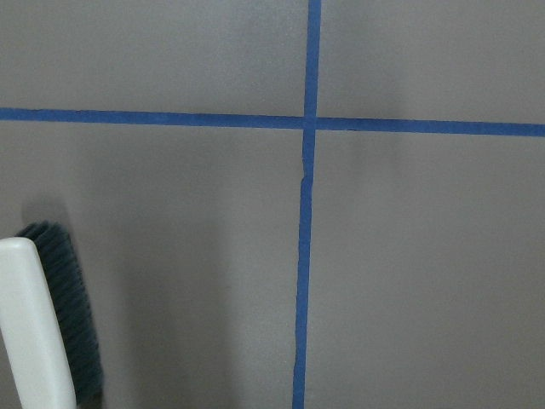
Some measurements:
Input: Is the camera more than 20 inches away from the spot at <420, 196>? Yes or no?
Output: No.
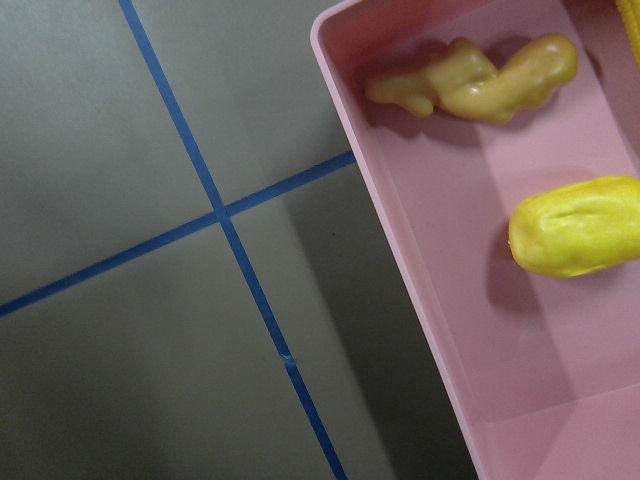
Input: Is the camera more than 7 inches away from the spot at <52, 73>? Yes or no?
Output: Yes.
